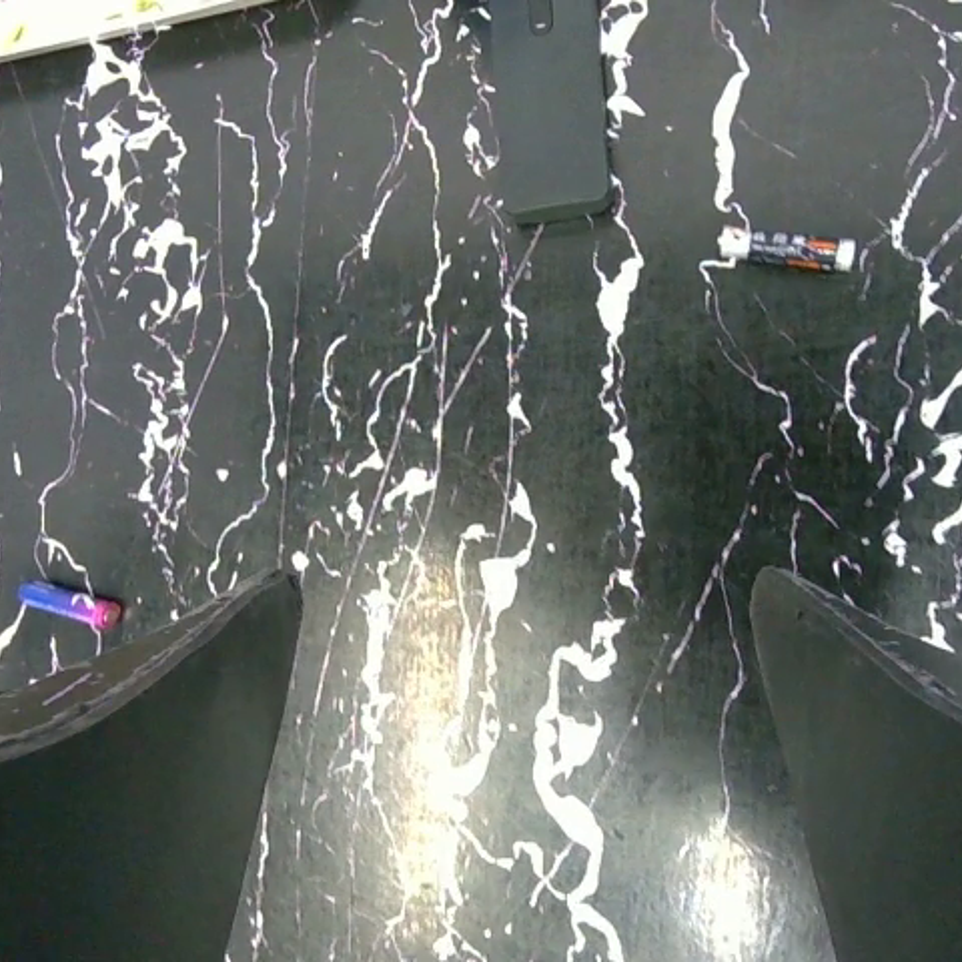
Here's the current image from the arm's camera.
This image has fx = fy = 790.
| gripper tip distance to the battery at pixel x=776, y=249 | 17 centimeters |
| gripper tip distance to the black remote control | 21 centimeters |
